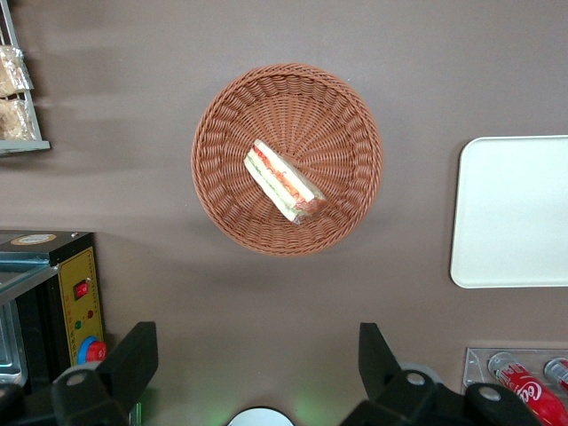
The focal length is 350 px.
To grasp the sandwich at (284, 182), the jaws have to slide right.
The round reddish-brown wicker basket at (346, 116) is located 0.435 m from the end effector's fingertips.
In camera coordinates, the sandwich at (284, 182) has a depth of 0.486 m.
In the gripper frame, the vertical correction needed to align with the sandwich at (284, 182) is 0.047 m up.
